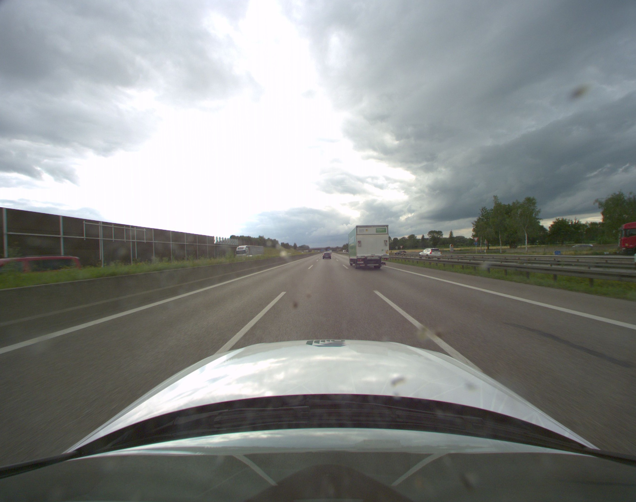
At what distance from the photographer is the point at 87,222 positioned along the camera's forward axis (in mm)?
31914

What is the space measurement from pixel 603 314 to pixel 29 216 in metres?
43.3

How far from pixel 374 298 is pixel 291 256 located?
34.5m

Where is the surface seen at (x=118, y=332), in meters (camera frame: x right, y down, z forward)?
(-4.00, 1.61, 4.68)

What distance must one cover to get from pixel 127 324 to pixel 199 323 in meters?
1.55

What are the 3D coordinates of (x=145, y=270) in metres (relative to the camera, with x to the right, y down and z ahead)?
(-6.23, 0.72, 8.40)

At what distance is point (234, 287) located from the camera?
10.6 metres

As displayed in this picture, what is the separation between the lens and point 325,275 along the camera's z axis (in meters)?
14.8

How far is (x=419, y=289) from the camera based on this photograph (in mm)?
9111

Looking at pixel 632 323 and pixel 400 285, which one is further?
pixel 400 285

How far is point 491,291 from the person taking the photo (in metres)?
8.44

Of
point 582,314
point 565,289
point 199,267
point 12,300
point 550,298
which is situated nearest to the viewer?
point 12,300

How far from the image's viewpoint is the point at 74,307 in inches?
223

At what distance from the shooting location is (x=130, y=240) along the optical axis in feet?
126

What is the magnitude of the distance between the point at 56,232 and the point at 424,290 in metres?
40.4

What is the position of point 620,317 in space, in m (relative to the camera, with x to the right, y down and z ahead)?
(6.28, 1.42, 5.02)

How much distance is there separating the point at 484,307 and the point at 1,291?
10315 mm

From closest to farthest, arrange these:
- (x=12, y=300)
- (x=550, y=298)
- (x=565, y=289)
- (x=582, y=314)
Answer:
(x=12, y=300) < (x=582, y=314) < (x=550, y=298) < (x=565, y=289)

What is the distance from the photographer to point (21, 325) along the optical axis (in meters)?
4.62

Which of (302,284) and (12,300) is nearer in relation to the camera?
(12,300)

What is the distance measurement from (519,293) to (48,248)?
42625 millimetres

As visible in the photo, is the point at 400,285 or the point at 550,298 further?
the point at 400,285

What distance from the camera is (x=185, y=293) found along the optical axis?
9101mm
